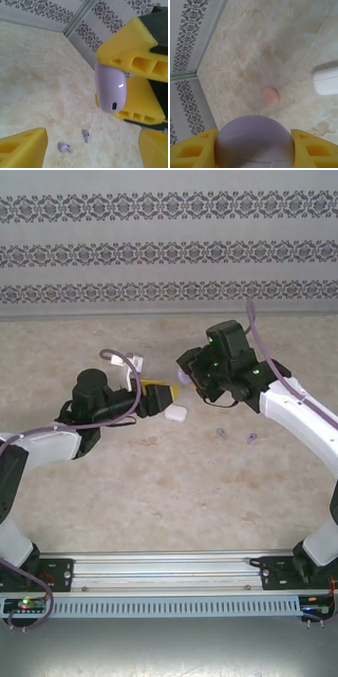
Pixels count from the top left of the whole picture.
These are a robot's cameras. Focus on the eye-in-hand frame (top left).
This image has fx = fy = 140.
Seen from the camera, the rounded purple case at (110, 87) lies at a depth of 0.09 metres.
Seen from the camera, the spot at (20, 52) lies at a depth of 0.40 metres.
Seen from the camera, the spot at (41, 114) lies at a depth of 0.31 metres.
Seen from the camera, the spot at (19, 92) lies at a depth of 0.31 metres.
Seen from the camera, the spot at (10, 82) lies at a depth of 0.32 metres.
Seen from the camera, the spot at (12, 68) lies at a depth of 0.34 metres.
